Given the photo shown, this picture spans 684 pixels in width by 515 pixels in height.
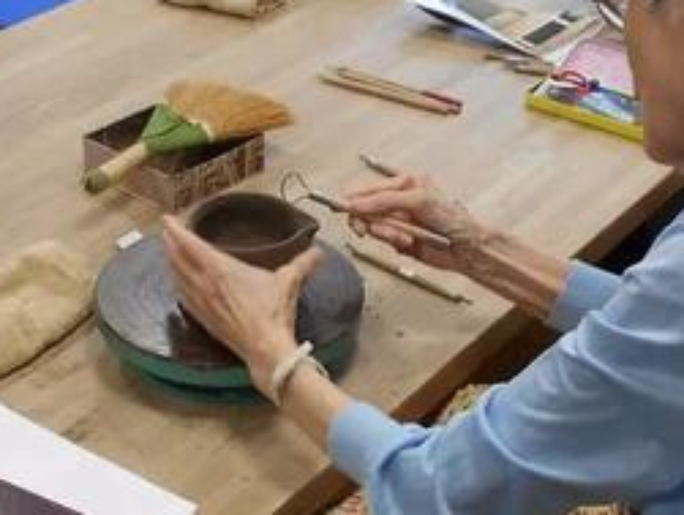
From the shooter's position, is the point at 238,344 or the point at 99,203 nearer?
the point at 238,344

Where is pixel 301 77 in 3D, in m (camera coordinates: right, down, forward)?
(-0.06, -0.24, 1.88)

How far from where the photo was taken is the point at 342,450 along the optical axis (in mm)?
1175

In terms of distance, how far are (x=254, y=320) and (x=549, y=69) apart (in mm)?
844

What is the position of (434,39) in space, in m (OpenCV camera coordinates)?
(0.13, -0.32, 2.02)

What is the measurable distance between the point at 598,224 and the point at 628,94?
13.1 inches

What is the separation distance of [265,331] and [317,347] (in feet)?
0.23

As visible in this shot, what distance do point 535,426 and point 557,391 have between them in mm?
34

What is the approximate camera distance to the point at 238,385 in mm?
1273

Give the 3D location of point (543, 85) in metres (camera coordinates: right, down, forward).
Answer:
(0.27, -0.23, 1.86)

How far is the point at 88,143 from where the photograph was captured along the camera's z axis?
1.60 meters

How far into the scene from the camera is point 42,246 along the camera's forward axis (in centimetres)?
141

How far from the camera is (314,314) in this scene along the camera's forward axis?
133cm

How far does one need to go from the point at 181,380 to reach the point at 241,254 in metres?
0.13

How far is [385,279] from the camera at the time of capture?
148 cm

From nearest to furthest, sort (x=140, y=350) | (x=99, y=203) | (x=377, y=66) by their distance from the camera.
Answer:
1. (x=140, y=350)
2. (x=99, y=203)
3. (x=377, y=66)

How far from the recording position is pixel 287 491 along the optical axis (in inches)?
46.8

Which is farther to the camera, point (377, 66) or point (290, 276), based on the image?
point (377, 66)

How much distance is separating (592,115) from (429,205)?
46 cm

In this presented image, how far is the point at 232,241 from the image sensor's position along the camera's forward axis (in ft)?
4.64

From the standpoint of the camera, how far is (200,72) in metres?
1.88

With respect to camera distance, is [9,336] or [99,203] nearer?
[9,336]

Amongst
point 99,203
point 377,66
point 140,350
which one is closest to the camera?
point 140,350
